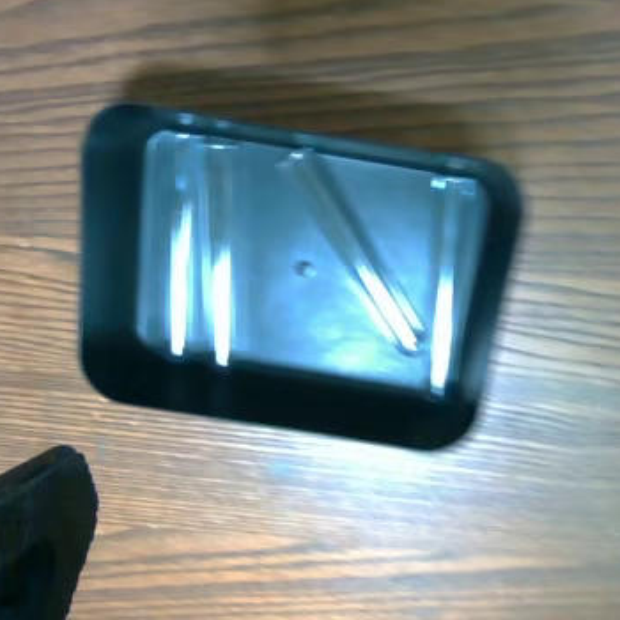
the tray near (x=114, y=355) width (real) (m):
0.14
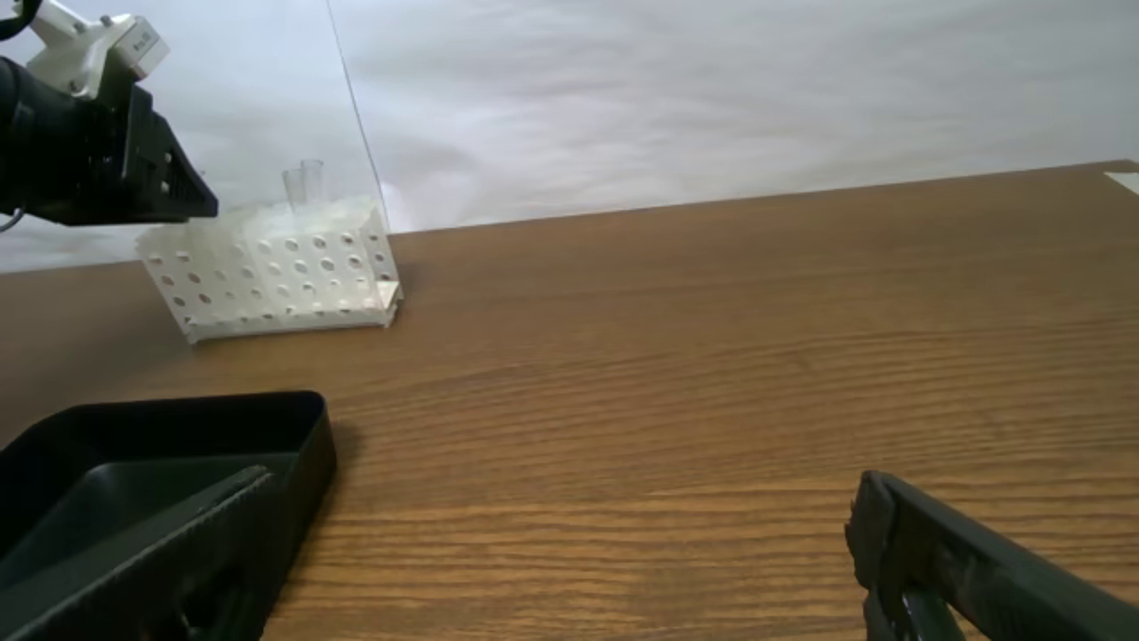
the rack near (x=267, y=275) width (real) (m):
0.10
